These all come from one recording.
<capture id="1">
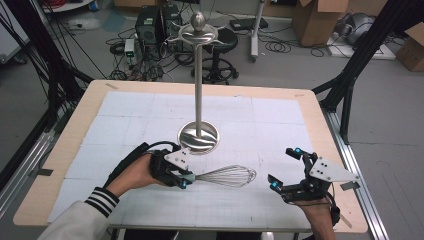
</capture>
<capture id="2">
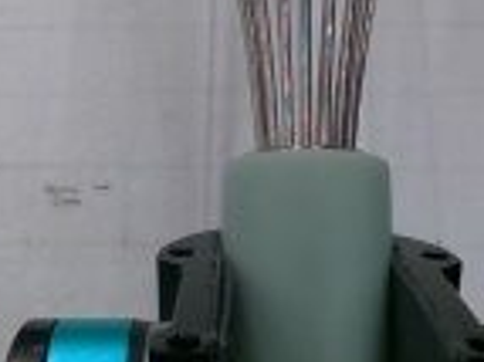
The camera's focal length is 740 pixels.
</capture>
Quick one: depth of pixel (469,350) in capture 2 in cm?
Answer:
6.3
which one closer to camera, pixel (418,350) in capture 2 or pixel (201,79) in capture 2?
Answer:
pixel (418,350) in capture 2
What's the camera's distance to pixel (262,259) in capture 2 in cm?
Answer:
8.0
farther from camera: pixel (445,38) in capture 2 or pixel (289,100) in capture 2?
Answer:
pixel (445,38) in capture 2
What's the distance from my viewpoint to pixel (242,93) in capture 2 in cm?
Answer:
18.4
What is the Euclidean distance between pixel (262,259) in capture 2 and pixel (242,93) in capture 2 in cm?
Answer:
10.8
